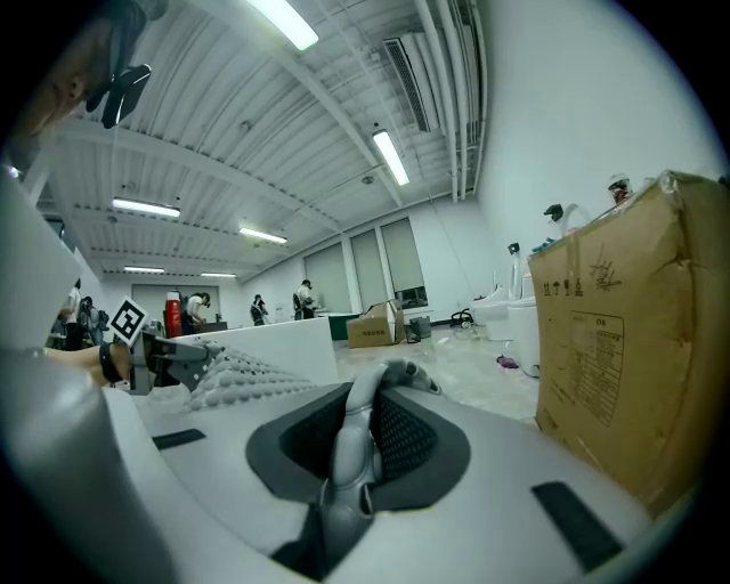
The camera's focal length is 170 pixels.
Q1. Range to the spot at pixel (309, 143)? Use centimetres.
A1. Somewhere near 191.0 centimetres.

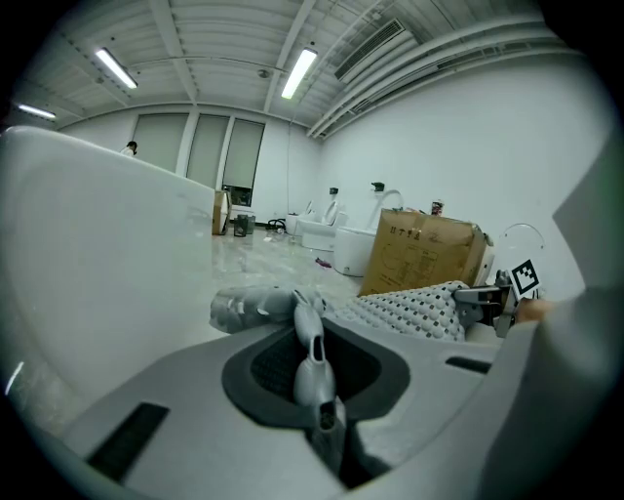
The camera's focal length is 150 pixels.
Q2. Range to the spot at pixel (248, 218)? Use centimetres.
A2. Somewhere near 241.1 centimetres.

